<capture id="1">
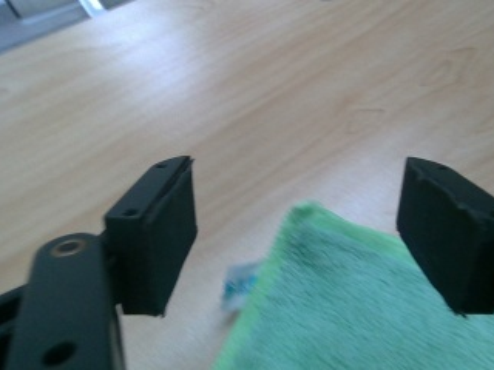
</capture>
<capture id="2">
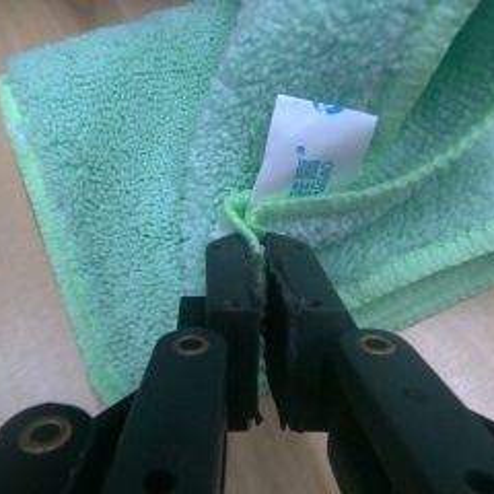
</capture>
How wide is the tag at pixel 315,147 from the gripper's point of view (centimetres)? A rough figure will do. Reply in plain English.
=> The tag at pixel 315,147 is roughly 2 centimetres across.
